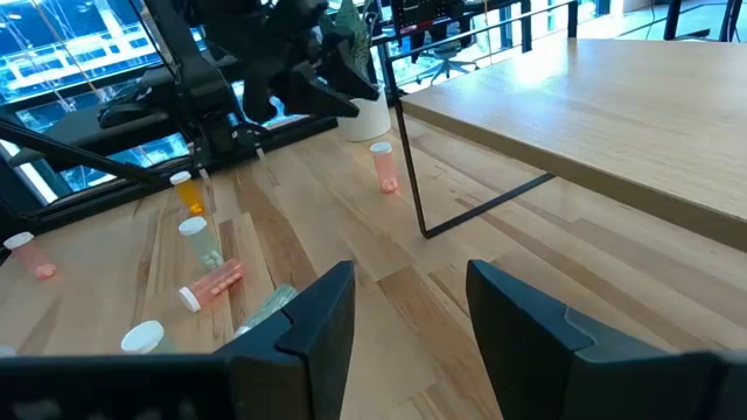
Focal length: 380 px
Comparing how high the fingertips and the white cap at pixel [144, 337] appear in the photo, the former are higher.
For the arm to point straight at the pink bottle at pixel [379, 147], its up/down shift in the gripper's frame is 37 mm down.
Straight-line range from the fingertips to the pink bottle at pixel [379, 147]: 385 mm.
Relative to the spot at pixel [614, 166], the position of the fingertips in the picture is lower.
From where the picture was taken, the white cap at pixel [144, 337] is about 262 mm away.
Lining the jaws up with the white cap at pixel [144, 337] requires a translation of 177 mm left and 119 mm down.
